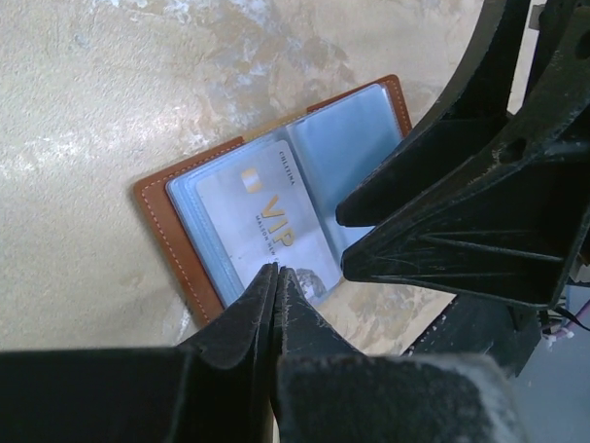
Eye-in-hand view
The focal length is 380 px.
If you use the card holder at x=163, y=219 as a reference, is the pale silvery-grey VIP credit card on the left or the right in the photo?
right

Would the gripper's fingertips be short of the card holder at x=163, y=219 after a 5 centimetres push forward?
No

